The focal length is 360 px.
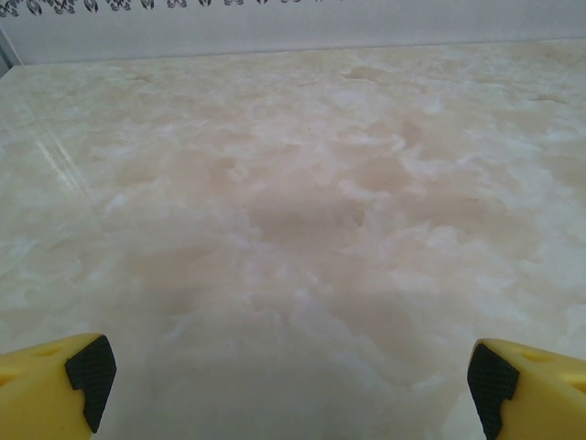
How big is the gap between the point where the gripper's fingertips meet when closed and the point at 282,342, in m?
0.08

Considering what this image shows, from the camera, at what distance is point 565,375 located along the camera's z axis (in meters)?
0.07

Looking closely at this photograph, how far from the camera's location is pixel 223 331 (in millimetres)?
174

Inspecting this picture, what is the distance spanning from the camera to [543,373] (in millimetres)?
71

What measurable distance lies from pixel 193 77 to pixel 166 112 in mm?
63

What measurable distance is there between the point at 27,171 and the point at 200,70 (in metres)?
0.18

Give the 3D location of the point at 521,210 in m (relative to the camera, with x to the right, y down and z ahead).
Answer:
(0.143, -0.008, 0.218)

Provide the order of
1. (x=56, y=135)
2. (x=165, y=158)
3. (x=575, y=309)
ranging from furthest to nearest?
(x=56, y=135)
(x=165, y=158)
(x=575, y=309)

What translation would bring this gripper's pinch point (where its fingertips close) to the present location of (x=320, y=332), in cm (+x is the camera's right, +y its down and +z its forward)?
(1.5, 1.8, 7.8)

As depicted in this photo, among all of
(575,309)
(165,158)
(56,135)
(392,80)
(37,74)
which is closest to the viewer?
(575,309)

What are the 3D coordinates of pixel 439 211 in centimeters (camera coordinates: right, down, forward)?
(9.3, -0.7, 22.0)

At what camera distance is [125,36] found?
1.305ft

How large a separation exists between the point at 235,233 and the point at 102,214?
3.55 inches

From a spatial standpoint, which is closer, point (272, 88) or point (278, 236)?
point (278, 236)

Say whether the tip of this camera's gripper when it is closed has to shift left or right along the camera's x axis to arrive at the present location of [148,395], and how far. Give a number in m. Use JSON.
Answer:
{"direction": "left", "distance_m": 0.061}

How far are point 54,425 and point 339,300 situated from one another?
13.2 cm

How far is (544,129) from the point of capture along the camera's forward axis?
0.892 feet

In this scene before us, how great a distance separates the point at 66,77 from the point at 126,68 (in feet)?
0.20

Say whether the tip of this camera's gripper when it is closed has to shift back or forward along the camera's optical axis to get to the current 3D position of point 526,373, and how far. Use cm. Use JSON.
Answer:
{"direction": "back", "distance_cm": 2.1}

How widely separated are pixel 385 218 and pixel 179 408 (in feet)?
0.49

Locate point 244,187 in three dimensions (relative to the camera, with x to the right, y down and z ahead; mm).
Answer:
(-28, -24, 241)

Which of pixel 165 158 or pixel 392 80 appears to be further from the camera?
pixel 392 80

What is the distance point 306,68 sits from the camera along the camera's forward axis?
0.35 metres

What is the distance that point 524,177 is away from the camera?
23.8 cm

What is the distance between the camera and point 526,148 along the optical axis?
25.8 cm

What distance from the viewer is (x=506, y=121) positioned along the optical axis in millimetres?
280

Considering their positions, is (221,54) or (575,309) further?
(221,54)
